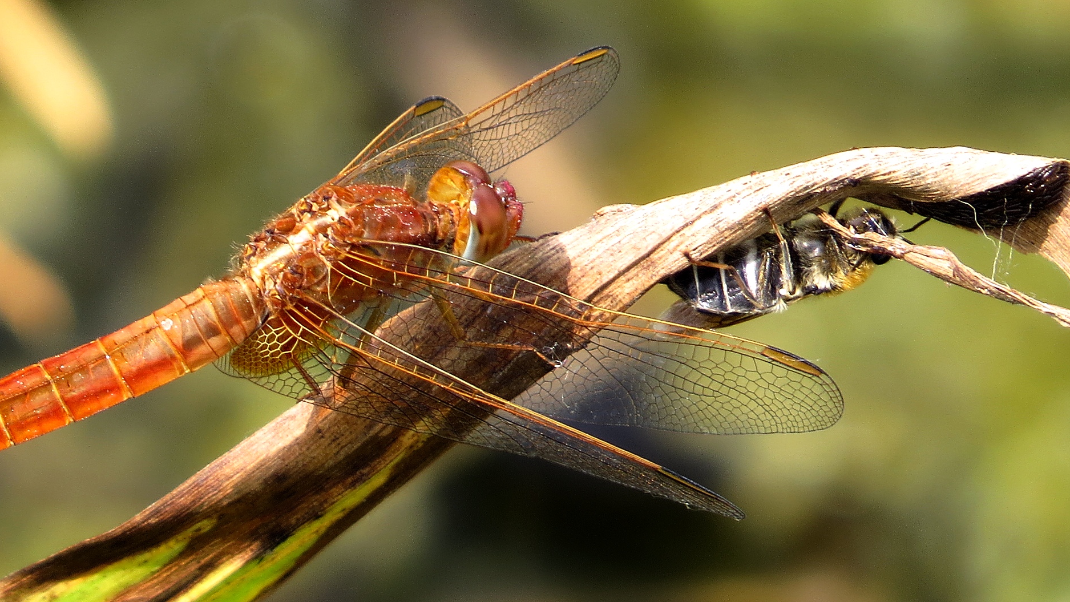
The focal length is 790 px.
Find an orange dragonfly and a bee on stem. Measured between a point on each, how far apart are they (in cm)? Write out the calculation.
Orange dragonfly: pixel (392, 270), depth ≈ 4.2 cm
Bee on stem: pixel (776, 269), depth ≈ 4.0 cm
Offset in the image plane ≈ 2.0 cm
Depth offset = 4.2 − 4.0 = 0.2 cm
Total distance = √(offset in the image plane² + depth offset²) = √(2.0² + 0.2²) = 2.0 cm
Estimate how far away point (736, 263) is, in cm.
4.0
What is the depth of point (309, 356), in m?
0.042
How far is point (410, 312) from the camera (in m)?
0.042
